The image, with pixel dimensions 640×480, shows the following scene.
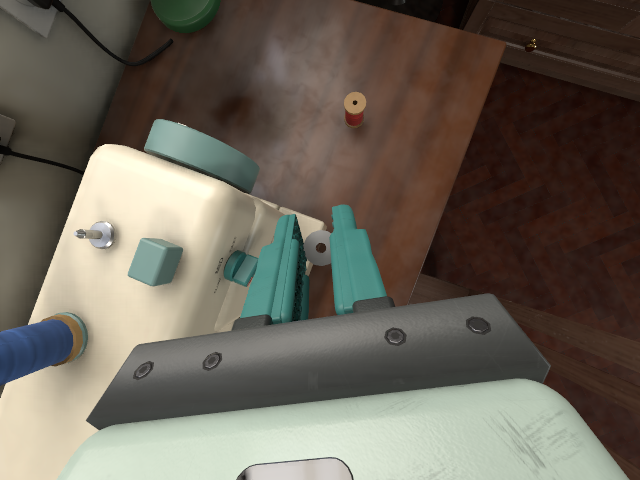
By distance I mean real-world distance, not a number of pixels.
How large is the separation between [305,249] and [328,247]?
0.013 m

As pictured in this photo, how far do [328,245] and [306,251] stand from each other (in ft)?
0.043

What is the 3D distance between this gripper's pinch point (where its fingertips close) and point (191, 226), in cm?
8.0

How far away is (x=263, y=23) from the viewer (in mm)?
429

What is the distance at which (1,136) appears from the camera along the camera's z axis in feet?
1.131

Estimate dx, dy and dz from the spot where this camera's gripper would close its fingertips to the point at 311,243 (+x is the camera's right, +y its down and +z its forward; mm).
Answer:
(-4, 7, -2)

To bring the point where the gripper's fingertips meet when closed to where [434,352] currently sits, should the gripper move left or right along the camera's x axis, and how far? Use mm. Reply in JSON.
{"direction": "right", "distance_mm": 24}

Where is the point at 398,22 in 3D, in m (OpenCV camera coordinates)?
(0.121, -0.336, 0.408)

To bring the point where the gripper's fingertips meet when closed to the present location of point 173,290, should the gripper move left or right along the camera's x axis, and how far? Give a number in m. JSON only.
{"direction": "left", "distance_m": 0.091}

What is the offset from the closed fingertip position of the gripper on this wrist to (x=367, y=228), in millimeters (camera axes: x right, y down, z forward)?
(73, -12, 249)

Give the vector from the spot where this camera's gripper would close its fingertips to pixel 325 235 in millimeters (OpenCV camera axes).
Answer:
(4, 3, -3)

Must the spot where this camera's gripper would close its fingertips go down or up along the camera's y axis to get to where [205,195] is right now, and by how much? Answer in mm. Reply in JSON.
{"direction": "up", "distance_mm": 23}

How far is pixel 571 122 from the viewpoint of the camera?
1.088 m

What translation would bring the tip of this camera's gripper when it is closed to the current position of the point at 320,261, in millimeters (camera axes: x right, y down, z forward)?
(1, 17, -3)

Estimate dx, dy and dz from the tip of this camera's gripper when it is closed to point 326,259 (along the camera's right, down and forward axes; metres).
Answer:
(0.005, 0.016, -0.003)

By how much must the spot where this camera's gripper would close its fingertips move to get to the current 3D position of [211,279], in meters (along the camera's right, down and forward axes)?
(-0.073, 0.032, 0.026)

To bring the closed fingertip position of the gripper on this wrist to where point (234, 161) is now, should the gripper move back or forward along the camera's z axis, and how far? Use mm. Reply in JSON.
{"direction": "forward", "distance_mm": 39}

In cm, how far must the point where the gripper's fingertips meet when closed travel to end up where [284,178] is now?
28.5

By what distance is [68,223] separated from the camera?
17.5 centimetres

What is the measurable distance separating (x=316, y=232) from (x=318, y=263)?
0.058 feet
